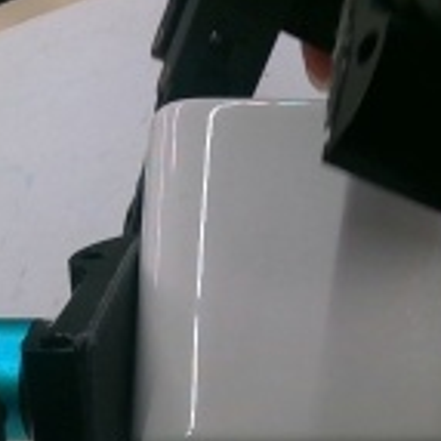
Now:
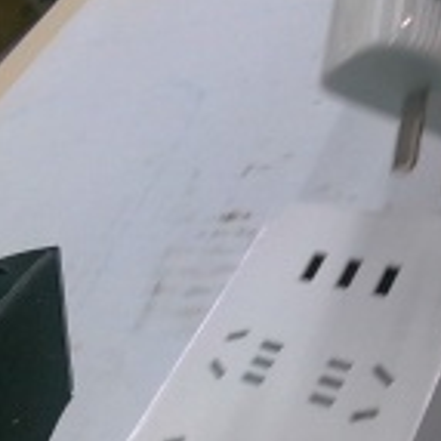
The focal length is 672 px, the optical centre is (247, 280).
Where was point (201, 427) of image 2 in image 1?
out of view
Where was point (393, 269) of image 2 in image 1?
hidden
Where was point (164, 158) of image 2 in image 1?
out of view
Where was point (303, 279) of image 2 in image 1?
hidden
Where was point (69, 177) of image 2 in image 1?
out of view
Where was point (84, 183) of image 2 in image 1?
out of view
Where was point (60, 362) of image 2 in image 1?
on the gripper
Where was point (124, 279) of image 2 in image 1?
out of view
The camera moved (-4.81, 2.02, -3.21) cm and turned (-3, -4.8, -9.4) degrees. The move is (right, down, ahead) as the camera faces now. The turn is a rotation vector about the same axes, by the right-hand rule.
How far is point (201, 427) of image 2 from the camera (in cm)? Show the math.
In image 1: out of view, so can't triangulate
Depth by eye ≈ 20.9 cm
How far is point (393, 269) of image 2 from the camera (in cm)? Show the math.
In image 1: hidden, so can't triangulate
Depth by eye ≈ 22.2 cm
